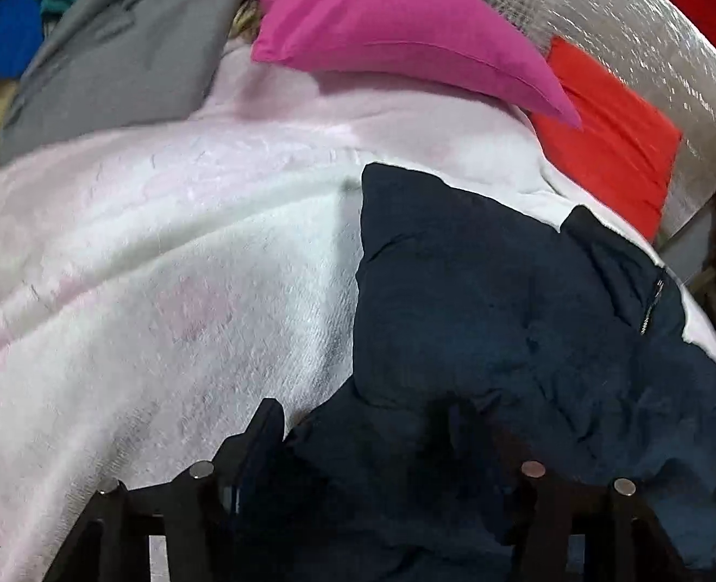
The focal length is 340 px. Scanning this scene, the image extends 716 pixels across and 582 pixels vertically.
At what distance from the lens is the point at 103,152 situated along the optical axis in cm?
21.5

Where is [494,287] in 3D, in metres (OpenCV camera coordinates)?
(0.060, -0.002, 0.138)

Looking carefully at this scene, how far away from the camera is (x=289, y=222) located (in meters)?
0.200

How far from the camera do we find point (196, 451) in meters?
0.108

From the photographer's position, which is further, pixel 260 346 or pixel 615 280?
pixel 615 280

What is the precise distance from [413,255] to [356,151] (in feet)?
0.649

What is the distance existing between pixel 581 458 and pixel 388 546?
8.6cm

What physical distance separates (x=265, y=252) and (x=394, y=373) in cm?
10.6

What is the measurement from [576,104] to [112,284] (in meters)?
0.783

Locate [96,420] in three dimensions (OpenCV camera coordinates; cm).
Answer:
(-11.0, 5.1, 10.0)

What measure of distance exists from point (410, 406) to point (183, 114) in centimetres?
34.7

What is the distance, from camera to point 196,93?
28.3cm

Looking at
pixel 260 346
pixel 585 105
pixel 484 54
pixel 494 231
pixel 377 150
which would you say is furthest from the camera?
pixel 585 105

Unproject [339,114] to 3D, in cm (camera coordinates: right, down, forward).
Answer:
(-2.0, -19.3, 32.8)

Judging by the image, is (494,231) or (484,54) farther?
(484,54)

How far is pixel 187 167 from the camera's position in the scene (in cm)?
21.9

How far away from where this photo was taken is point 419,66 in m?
0.266

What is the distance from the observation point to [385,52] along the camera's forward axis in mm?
239

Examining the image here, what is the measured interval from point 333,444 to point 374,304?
5.5 centimetres

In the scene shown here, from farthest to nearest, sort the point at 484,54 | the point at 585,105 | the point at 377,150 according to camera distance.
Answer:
1. the point at 585,105
2. the point at 377,150
3. the point at 484,54

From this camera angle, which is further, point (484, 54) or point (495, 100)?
point (495, 100)

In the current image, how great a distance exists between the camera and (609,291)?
211mm

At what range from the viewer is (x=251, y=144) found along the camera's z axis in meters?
0.261
